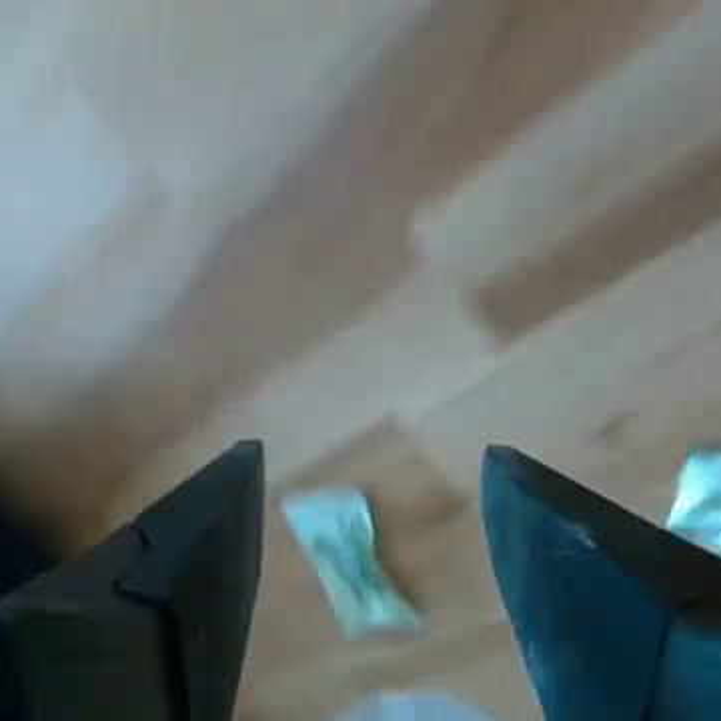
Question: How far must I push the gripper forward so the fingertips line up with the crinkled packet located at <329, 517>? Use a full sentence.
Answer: To be level with the crinkled packet located at <329, 517>, the gripper must still advance 98 millimeters.

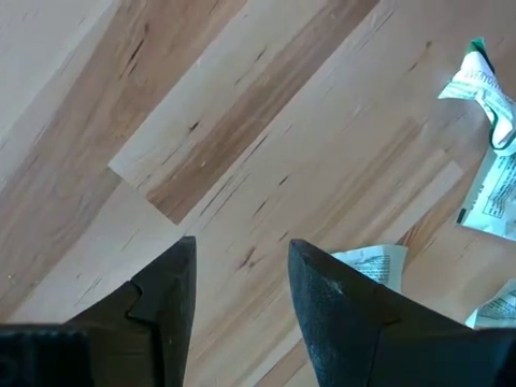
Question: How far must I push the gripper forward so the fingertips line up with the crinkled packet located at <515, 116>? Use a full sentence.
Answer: To be level with the crinkled packet located at <515, 116>, the gripper must still advance 60 millimeters.

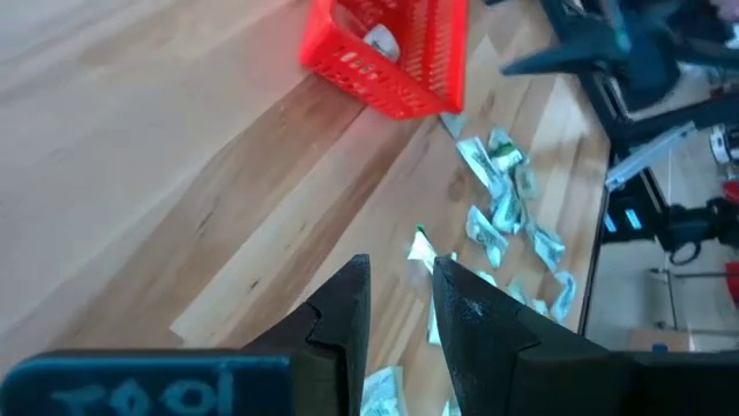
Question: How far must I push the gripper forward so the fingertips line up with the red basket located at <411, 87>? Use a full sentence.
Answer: To be level with the red basket located at <411, 87>, the gripper must still advance 154 millimeters.

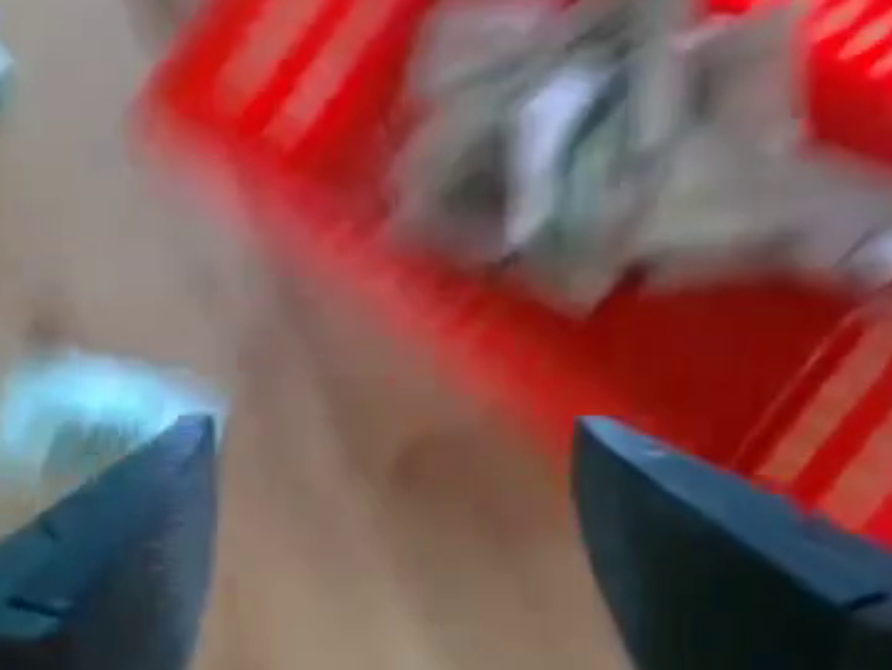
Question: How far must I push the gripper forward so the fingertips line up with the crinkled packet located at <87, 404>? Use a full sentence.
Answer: To be level with the crinkled packet located at <87, 404>, the gripper must still advance 94 millimeters.

